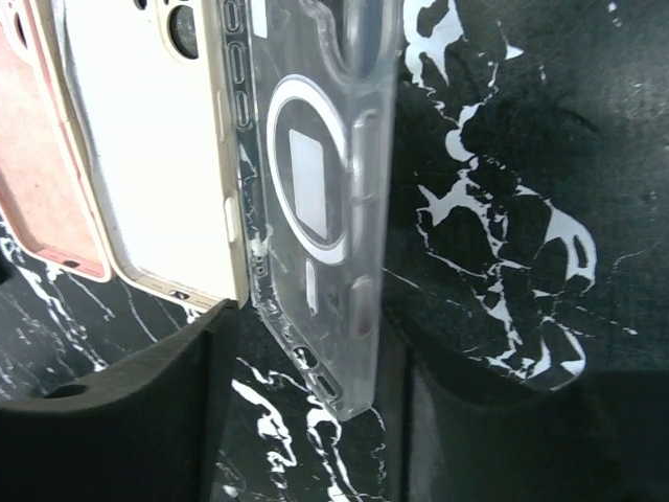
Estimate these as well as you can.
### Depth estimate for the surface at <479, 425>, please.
The camera is 6.8 cm from the surface at <479, 425>.

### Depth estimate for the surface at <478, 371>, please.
The camera is 8.8 cm from the surface at <478, 371>.

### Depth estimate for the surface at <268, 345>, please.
The camera is 22.2 cm from the surface at <268, 345>.

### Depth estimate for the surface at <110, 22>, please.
The camera is 15.9 cm from the surface at <110, 22>.

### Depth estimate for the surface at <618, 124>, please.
The camera is 11.5 cm from the surface at <618, 124>.

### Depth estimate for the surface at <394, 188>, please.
The camera is 15.0 cm from the surface at <394, 188>.

